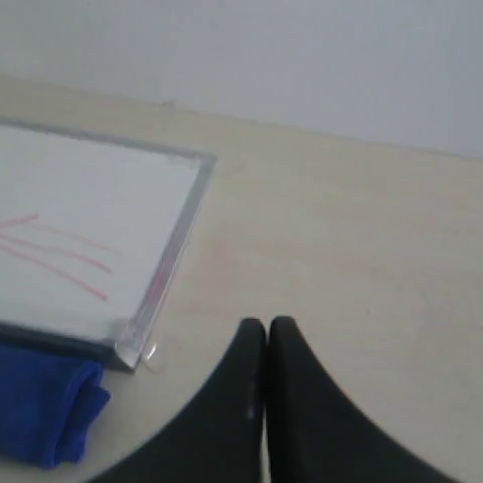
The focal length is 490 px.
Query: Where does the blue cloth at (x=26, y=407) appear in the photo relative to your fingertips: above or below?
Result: In the photo, the blue cloth at (x=26, y=407) is below the fingertips.
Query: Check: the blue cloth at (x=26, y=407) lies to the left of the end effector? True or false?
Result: True.
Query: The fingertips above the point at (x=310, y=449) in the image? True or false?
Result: True.
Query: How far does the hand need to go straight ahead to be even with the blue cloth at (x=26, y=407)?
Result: Still 171 millimetres.
